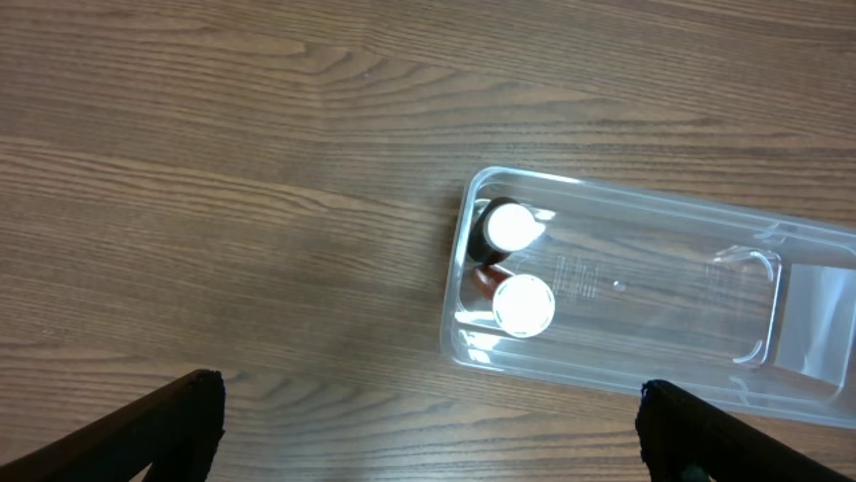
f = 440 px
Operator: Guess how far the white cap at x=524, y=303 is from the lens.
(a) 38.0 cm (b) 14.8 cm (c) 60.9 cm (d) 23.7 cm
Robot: (d) 23.7 cm
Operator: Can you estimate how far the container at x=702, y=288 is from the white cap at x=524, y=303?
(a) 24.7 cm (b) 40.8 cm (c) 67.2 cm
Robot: (a) 24.7 cm
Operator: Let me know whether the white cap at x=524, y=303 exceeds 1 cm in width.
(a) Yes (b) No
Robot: (a) Yes
